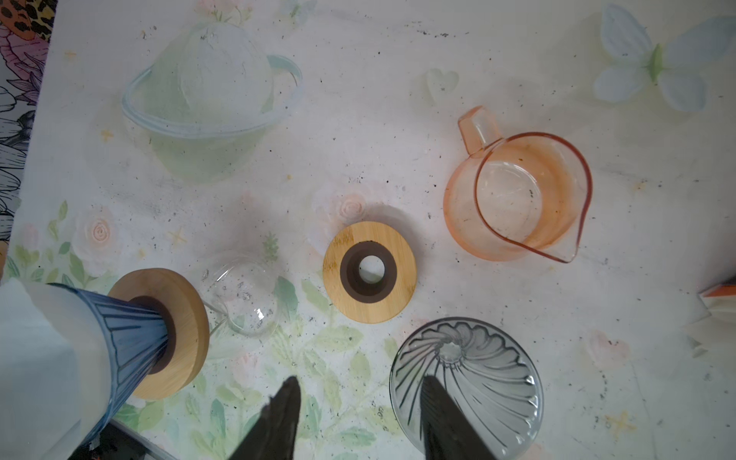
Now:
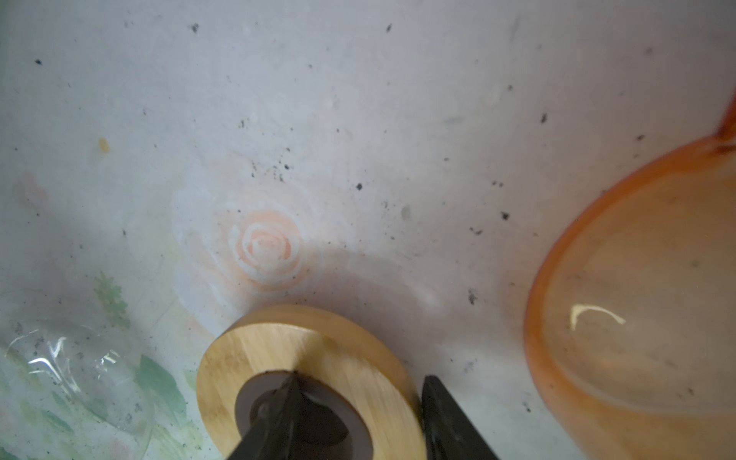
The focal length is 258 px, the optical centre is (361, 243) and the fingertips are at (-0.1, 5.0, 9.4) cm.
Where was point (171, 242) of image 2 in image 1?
[309, 212]
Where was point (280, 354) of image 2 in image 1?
[367, 233]
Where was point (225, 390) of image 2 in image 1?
[339, 254]
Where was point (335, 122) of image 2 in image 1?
[379, 162]
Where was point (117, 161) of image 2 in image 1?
[293, 182]
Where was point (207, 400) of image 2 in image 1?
[328, 261]
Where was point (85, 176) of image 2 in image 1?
[276, 189]
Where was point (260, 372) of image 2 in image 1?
[357, 242]
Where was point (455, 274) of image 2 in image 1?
[422, 208]
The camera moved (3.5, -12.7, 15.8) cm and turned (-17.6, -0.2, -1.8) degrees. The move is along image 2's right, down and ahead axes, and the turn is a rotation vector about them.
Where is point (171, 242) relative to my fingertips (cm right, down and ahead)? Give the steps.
In image 1: (309, 212)
Lens distortion: small
With the camera's turn undone = (309, 212) rotated by (17.6, 0.2, 1.8) degrees = (308, 124)
Disparity in x = 308 - 171 = 137 px
Pixels from centre = 308 - 361 = -53 px
Depth = (focal length * move right - pixels from centre * move ahead) / disparity = (258 * 3.5 - (-53) * 15.8) / 137 = (903 - (-837.4)) / 137 = 1740.4 / 137 = 12.7 cm
Right of the camera = (x - centre x) * depth / focal length = (171 - 361) * 12.7 / 258 = -9.4 cm
Down from the camera = (y - centre y) * depth / focal length = (242 - 243) * 12.7 / 258 = 0.0 cm
Offset = (right, down, depth) - fingertips = (-9.4, 0.0, 12.7) - (-0.1, 5.0, 9.4) = (-9.3, -5.0, 3.3) cm
Between the fingers? no
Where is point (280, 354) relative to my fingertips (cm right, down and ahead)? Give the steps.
In image 1: (367, 233)
Lens distortion: small
With the camera's turn undone = (367, 233) rotated by (17.6, 0.2, 1.8) degrees = (370, 150)
Disparity in y = 150 - 354 = -204 px
Pixels from centre = 150 - 243 = -93 px
Depth = (focal length * move down - pixels from centre * move ahead) / disparity = (258 * (-12.7) - (-93) * 15.8) / (-204) = (-3276.6 - (-1469.4)) / (-204) = -1807.2 / (-204) = 8.9 cm
Right of the camera ≈ -2.8 cm
Down from the camera ≈ 3.6 cm
Offset = (right, down, depth) - fingertips = (-2.8, 3.6, 8.9) - (-0.1, 5.0, 9.4) = (-2.7, -1.4, -0.5) cm
Between the fingers? maybe
